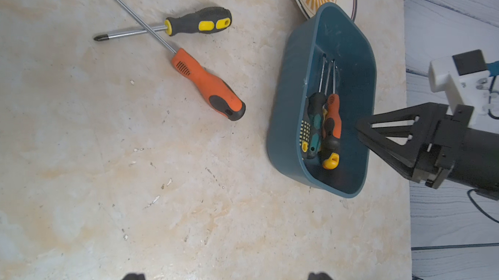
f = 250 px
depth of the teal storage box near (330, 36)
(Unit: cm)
40
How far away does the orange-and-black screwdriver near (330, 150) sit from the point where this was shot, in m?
0.37
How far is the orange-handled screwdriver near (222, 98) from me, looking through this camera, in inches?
11
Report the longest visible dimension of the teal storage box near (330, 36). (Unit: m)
0.25
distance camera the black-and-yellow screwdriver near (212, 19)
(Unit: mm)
280
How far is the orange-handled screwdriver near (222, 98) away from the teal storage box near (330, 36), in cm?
24
